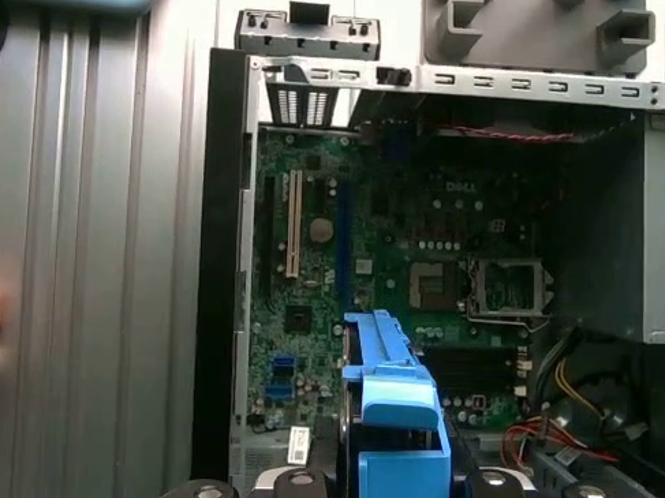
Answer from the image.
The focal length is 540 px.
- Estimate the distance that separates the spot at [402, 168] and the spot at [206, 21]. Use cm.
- 21 centimeters
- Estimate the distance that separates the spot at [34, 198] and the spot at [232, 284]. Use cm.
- 26 centimeters
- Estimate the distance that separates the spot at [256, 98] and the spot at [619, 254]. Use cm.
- 25 centimeters
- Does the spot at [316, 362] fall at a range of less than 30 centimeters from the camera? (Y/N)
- N
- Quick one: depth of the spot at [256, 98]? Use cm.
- 29 centimeters
